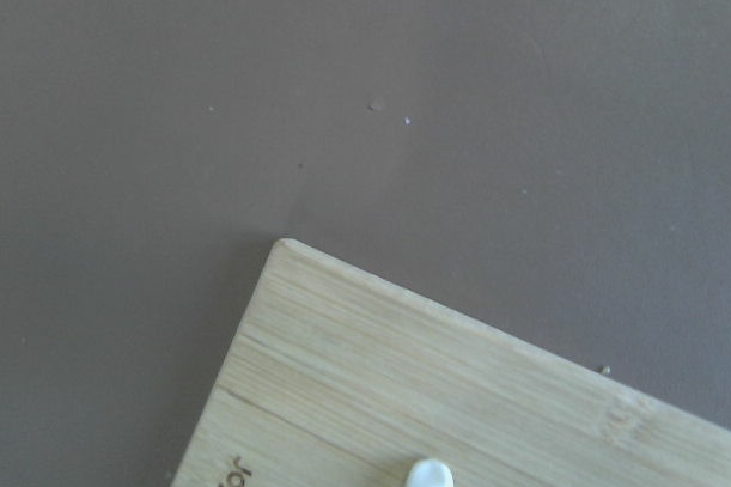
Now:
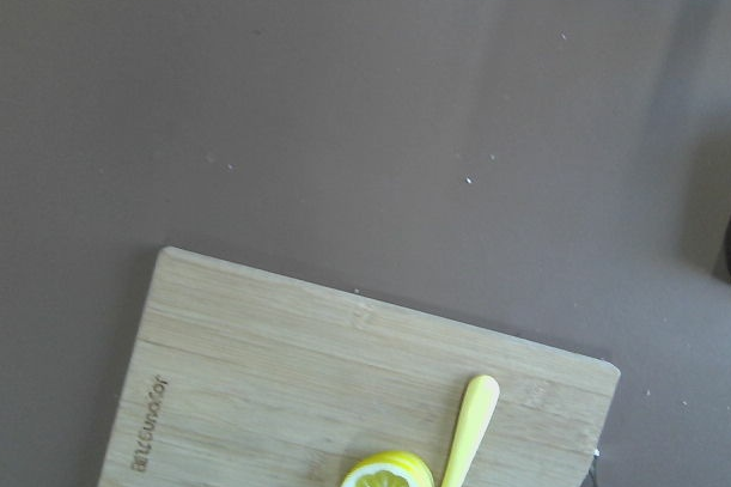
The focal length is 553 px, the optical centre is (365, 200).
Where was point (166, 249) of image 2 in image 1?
[287, 241]
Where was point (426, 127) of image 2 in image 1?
out of view
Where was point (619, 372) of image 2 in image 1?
out of view
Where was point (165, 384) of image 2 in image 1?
[247, 476]
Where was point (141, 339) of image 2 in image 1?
[223, 387]
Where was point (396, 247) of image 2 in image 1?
[695, 299]
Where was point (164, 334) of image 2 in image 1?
[260, 386]
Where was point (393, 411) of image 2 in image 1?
out of view
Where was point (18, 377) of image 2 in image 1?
[37, 411]
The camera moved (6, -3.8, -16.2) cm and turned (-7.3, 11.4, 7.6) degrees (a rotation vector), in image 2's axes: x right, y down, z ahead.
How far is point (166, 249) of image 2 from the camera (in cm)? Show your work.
In image 1: (287, 241)
Lens distortion: small
Corrected for the turn = (287, 241) rotated by (7.3, -11.4, -7.6) degrees = (172, 189)
Disparity in y = 189 - 249 = -60 px
Pixels from centre = 189 - 200 = -11 px
Depth = (focal length * move down - pixels from centre * move ahead) / disparity = (553 * (-3.8) - (-11) * (-16.2)) / (-60) = (-2101.4 - 178.2) / (-60) = -2279.6 / (-60) = 38.0 cm
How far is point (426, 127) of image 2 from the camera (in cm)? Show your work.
In image 1: out of view, so can't triangulate
Depth by eye ≈ 38.7 cm
